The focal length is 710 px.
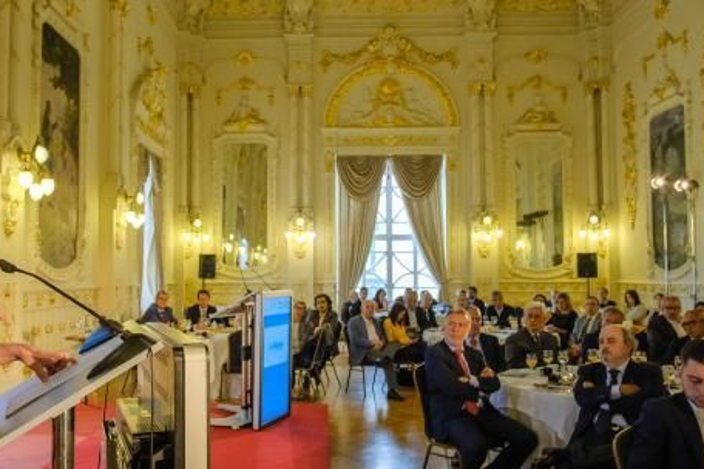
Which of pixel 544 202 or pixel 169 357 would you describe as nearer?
pixel 169 357

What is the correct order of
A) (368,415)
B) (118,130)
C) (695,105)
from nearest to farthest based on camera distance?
(368,415) < (118,130) < (695,105)

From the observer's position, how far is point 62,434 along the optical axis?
1.63m

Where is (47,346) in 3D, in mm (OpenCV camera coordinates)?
(-3128, 1147, 6992)

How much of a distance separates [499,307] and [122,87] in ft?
21.6

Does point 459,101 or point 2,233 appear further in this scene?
point 459,101

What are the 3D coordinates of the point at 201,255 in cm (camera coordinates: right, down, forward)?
(-280, 38, 1288)

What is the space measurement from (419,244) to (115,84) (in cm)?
720

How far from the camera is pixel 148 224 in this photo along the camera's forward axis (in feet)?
37.4

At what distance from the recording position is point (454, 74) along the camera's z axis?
13.8 metres

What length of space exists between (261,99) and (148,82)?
336 cm

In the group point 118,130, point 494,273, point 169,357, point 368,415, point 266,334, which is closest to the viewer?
point 169,357

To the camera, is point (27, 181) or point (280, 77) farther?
point (280, 77)

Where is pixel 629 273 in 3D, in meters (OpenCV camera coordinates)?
(4.84, 0.69, 12.96)

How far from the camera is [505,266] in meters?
13.5

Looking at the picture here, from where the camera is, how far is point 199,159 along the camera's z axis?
13228mm

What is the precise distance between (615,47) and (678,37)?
2169 millimetres

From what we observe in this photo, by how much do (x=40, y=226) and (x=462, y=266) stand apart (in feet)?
27.8

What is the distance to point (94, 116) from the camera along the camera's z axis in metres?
8.61

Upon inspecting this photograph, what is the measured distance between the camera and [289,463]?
5041 millimetres

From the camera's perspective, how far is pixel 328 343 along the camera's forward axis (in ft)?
29.8

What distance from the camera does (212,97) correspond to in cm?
1350

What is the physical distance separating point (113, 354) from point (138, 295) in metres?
9.37
